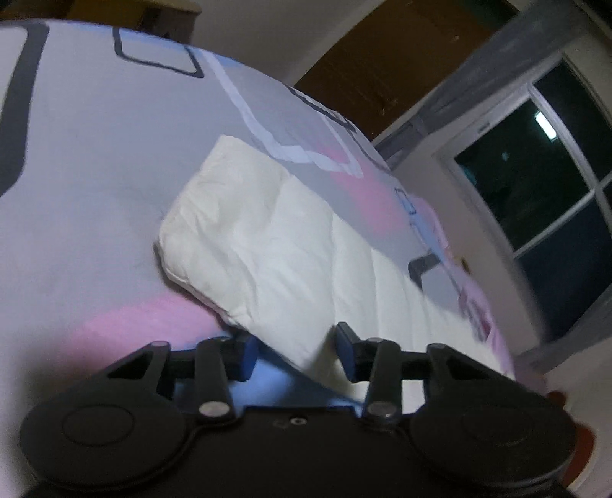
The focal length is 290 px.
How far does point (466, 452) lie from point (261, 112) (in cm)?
39.7

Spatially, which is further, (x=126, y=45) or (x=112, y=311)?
(x=126, y=45)

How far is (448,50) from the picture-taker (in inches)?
55.53

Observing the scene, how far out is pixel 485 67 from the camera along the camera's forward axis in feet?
3.994

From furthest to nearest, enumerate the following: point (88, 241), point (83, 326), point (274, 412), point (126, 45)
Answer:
point (126, 45)
point (88, 241)
point (83, 326)
point (274, 412)

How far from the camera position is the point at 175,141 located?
210 mm

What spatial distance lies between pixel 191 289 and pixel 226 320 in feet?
0.076

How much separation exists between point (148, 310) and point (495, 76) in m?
2.060

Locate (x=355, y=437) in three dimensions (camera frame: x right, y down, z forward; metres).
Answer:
(0.012, 0.038, 0.052)

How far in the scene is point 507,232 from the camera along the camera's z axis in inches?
62.58

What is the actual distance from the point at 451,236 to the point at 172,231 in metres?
1.979

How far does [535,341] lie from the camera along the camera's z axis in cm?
152.6

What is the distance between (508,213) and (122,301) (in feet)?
6.943

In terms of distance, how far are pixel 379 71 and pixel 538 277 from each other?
73.93 inches

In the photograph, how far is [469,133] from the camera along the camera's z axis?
1.574m

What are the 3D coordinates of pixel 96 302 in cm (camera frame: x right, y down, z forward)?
(-10.1, 2.2, 11.4)

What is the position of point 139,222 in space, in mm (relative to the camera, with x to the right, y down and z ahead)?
(-99, -22, 155)

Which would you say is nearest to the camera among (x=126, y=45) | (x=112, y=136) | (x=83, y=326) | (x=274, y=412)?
(x=274, y=412)

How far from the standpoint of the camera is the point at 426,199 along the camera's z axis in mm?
1815

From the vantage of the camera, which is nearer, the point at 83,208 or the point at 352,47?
the point at 83,208

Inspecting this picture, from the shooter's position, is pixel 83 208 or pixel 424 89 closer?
pixel 83 208

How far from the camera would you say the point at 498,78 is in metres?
1.211

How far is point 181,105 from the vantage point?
241 millimetres
